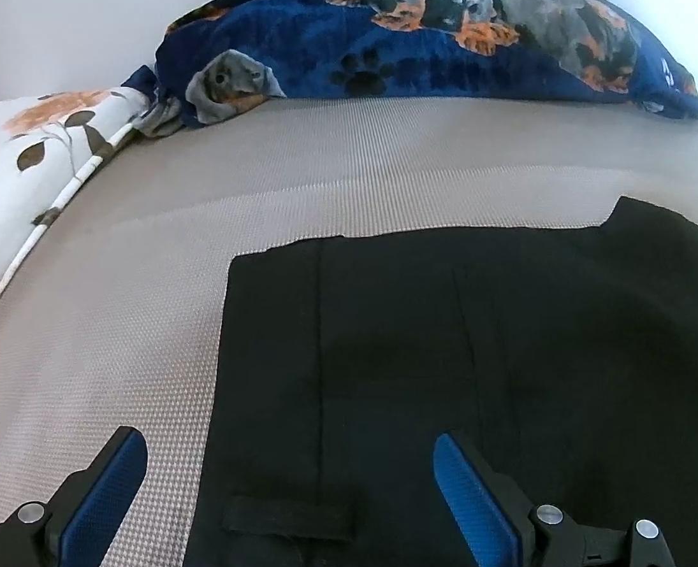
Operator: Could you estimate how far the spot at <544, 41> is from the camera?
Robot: 37.1 centimetres.
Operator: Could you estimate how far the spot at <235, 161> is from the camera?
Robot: 37.2 centimetres.
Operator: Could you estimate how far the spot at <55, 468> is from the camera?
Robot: 15.1 centimetres.
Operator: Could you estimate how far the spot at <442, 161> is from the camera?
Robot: 32.4 centimetres.
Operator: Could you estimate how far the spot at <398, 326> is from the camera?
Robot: 17.8 centimetres.
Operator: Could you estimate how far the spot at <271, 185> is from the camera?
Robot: 32.6 centimetres.
